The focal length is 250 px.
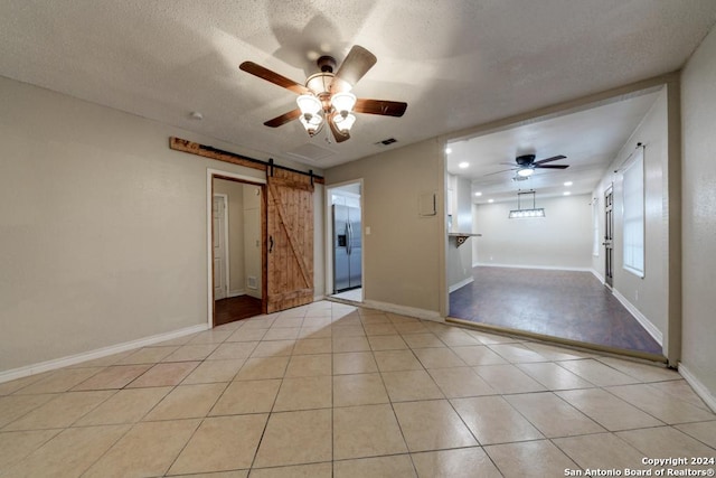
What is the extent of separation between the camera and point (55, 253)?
2297mm

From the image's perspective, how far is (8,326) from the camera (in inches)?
82.1

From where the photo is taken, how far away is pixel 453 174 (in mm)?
5676

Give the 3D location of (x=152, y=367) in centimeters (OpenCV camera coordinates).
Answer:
(-189, 118, 229)

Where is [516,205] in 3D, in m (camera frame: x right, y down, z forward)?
(5.91, -1.25, 9.30)

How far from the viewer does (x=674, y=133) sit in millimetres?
2123

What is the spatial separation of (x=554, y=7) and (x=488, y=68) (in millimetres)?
552

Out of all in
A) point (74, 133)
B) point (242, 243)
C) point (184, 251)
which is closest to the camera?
point (74, 133)

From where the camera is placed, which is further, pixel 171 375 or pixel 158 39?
pixel 171 375

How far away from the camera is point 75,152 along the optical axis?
7.89 feet

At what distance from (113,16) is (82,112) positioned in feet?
4.80

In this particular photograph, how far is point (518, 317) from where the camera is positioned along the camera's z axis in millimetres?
3494

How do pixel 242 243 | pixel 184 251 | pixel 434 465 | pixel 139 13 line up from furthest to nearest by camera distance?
pixel 242 243 → pixel 184 251 → pixel 139 13 → pixel 434 465

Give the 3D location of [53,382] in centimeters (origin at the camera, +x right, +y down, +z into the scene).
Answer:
(-251, 118, 205)

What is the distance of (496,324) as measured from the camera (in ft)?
10.6

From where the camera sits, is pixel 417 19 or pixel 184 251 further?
pixel 184 251

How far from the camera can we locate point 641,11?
1.57m

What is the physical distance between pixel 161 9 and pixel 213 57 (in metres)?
0.41

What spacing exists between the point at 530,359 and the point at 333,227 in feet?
12.3

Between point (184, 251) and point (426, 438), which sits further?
point (184, 251)

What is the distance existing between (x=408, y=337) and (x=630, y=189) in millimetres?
4132

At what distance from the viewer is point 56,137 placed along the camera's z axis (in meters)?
2.31

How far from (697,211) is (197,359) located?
4.36m
